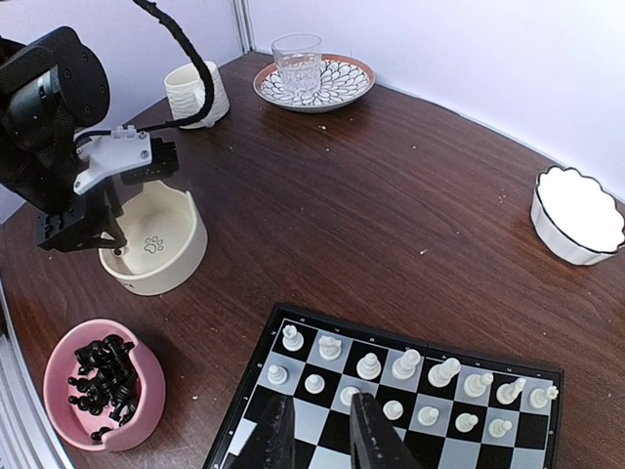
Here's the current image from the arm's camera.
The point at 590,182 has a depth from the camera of 0.335 metres.
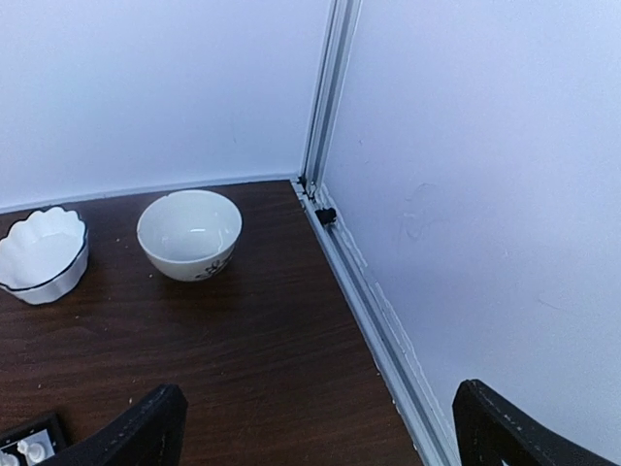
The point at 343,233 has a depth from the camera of 0.520 metres.
